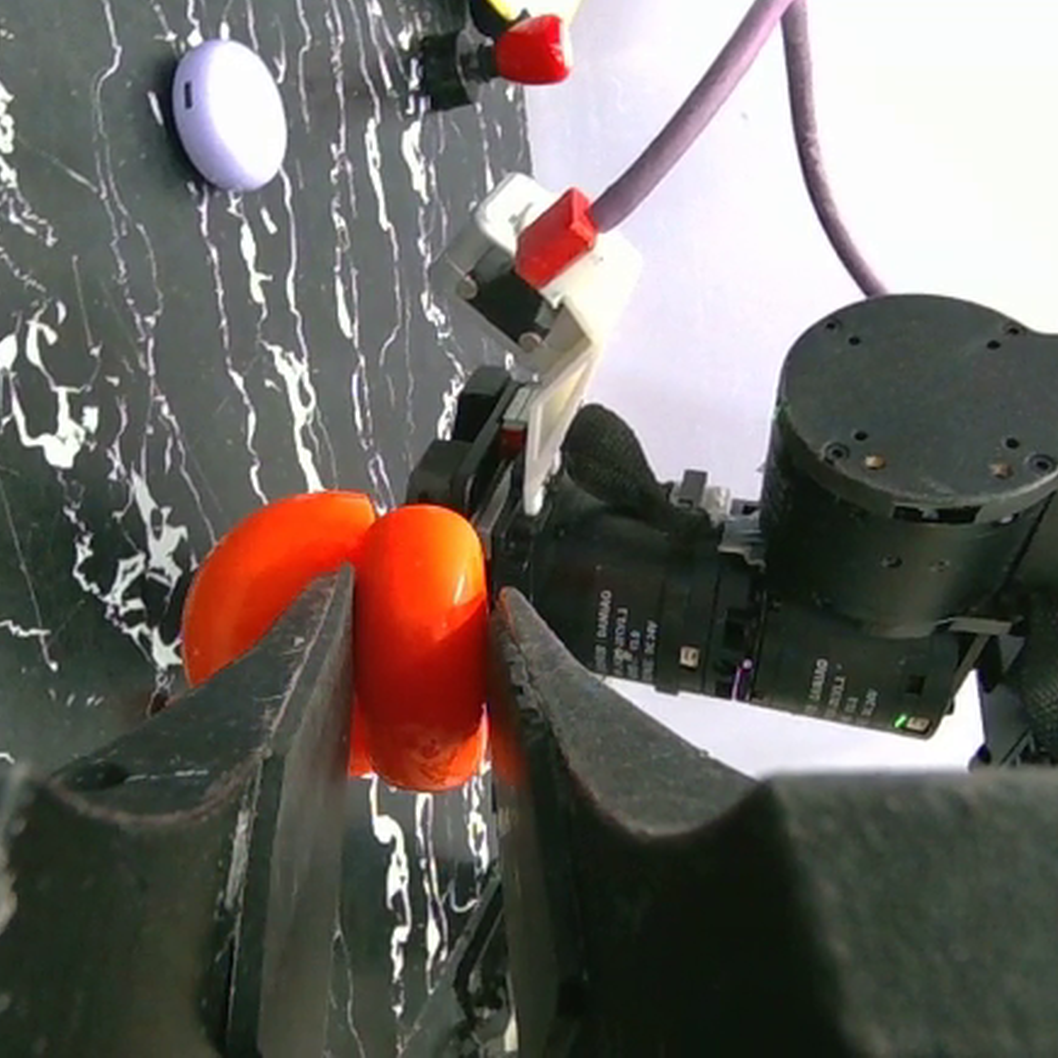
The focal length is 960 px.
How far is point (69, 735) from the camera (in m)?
0.26
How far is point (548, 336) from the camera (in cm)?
22.4
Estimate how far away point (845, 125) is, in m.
0.67
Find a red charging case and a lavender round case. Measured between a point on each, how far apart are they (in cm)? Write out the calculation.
Red charging case: at (280, 575), depth ≈ 15.3 cm
Lavender round case: at (232, 110), depth ≈ 31.1 cm
Difference across the image ≈ 14.2 cm
Depth difference = 31.1 - 15.3 = 15.8 cm
Straight-line distance = sqrt(difference across the image^2 + depth difference^2) = sqrt(14.2^2 + 15.8^2) = 21.2 cm
